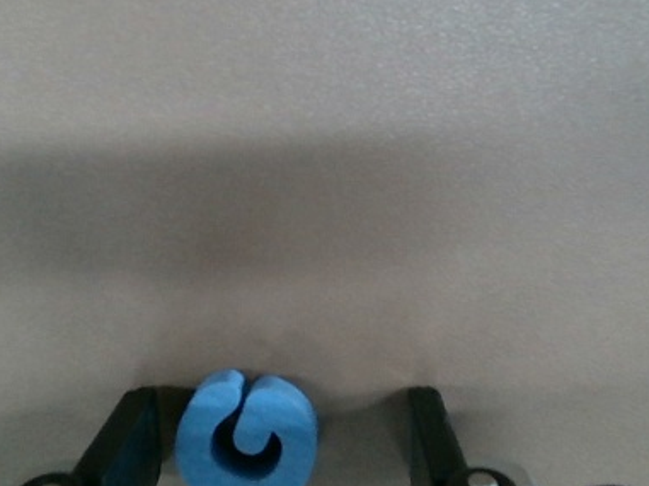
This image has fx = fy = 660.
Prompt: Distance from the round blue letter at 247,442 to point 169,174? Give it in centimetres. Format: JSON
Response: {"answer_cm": 6.1}

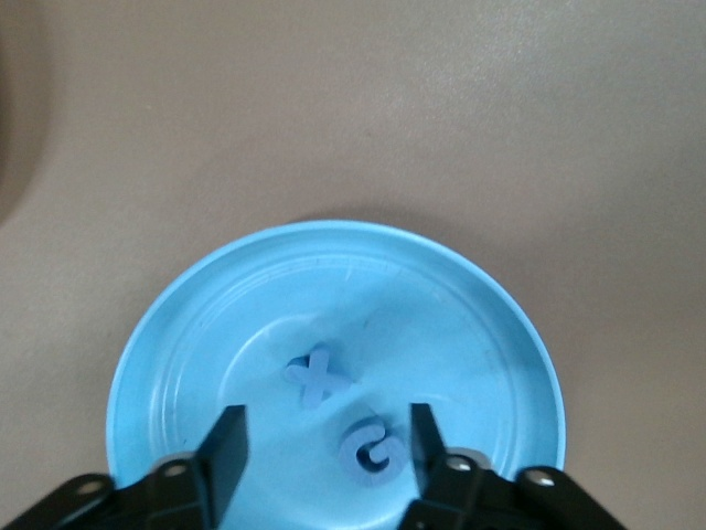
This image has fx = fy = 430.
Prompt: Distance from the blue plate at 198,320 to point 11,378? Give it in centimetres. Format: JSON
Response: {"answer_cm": 10.6}

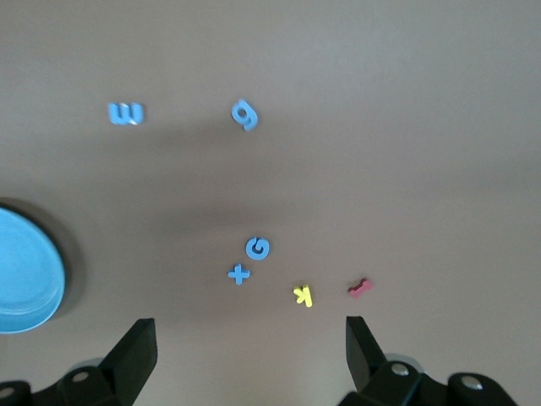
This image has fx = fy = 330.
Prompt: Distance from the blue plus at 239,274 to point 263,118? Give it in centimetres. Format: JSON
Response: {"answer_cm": 21.6}

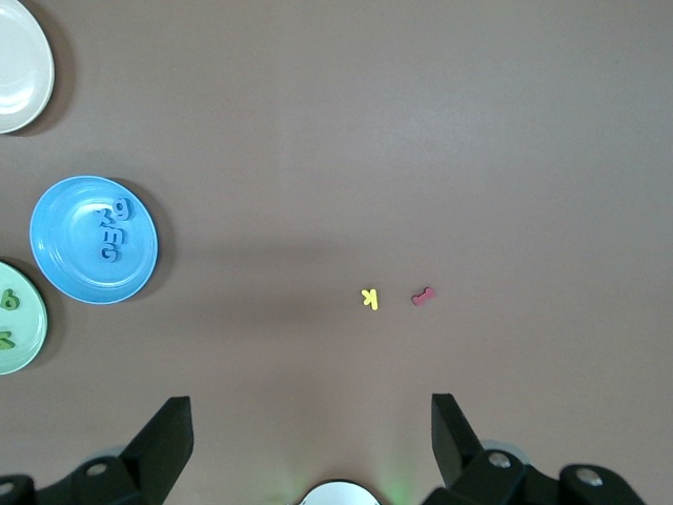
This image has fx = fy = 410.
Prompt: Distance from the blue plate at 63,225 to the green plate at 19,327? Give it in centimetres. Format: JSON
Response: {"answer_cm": 19.5}

